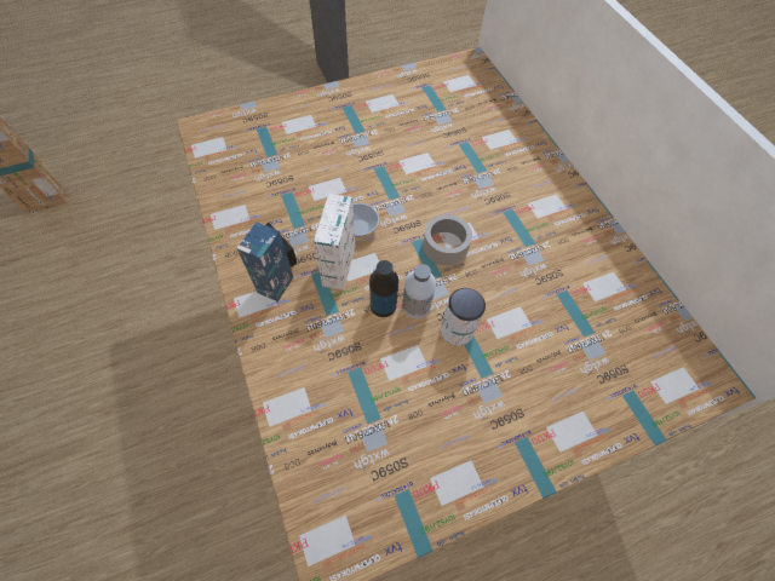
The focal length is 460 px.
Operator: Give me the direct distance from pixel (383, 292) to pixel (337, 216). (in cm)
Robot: approx. 16 centimeters
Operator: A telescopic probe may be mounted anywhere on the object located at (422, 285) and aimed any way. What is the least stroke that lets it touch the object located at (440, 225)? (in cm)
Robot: approx. 8 centimeters
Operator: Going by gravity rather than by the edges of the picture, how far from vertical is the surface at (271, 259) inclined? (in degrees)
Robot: approx. 0 deg
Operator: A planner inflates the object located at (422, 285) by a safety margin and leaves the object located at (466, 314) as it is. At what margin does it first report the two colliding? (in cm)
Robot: approx. 3 centimeters
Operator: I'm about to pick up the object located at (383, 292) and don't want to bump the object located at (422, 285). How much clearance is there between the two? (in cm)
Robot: approx. 1 centimeter
